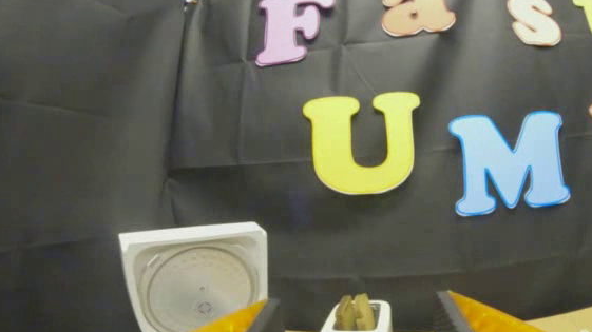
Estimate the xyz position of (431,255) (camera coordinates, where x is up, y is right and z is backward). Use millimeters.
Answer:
(-311, 394, -917)

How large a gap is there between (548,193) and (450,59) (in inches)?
23.38

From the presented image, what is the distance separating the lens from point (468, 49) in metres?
0.963

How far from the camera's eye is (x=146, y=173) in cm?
117.8

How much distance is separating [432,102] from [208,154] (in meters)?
0.818

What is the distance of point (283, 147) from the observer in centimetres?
113.5

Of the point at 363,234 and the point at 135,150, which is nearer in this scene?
the point at 363,234

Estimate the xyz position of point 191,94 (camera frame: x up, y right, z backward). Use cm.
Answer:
(33.0, -44.2, -133.0)

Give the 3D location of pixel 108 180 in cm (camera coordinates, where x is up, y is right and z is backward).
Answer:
(-6.1, -63.6, -101.0)

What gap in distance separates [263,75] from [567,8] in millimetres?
1243

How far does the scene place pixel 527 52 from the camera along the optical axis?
2.904 ft

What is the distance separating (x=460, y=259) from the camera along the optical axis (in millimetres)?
884

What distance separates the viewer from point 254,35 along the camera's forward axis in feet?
4.202

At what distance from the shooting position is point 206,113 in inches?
50.42

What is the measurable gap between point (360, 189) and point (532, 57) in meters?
0.786

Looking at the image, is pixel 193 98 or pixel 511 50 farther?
pixel 193 98

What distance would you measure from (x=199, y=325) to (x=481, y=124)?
0.966m

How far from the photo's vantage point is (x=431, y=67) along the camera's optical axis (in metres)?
0.999

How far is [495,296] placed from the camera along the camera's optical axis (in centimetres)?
82.6

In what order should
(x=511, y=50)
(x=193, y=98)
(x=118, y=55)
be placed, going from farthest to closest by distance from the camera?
(x=193, y=98), (x=118, y=55), (x=511, y=50)

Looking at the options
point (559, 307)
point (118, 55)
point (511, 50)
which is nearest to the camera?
point (559, 307)

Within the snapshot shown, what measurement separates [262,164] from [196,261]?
63.3 centimetres

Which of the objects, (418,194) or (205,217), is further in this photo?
(205,217)
